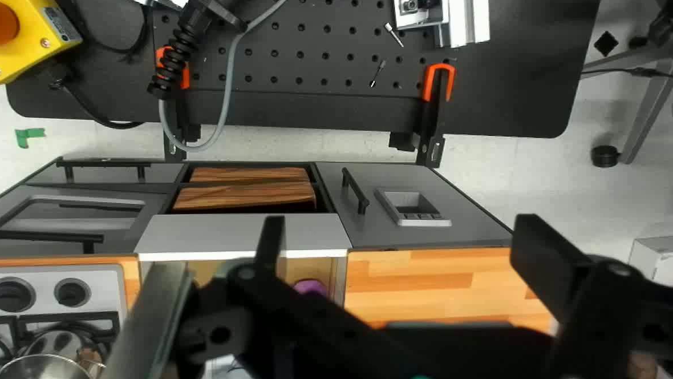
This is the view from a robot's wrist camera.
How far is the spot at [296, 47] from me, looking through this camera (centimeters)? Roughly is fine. 47 cm
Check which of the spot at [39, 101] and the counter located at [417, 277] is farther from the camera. the counter located at [417, 277]
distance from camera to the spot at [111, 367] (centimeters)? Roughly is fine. 8 cm
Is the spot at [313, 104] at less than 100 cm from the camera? yes
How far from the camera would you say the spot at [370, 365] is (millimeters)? 74 mm
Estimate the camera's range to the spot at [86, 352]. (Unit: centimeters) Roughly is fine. 62 cm
